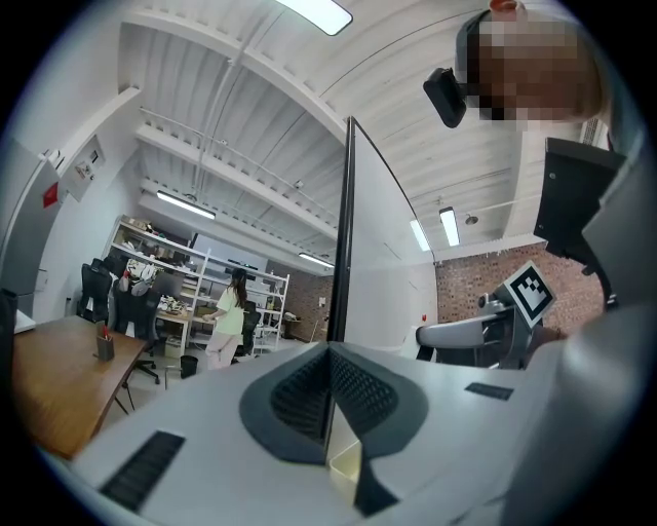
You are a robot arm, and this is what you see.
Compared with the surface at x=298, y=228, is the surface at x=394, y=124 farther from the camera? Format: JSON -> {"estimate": false}
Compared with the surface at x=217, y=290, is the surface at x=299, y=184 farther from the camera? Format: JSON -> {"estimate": false}
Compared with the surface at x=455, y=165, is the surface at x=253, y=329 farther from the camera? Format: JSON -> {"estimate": true}
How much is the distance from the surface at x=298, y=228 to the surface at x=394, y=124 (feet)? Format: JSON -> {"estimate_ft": 10.4}
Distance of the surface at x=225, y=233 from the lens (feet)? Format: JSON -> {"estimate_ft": 12.5}
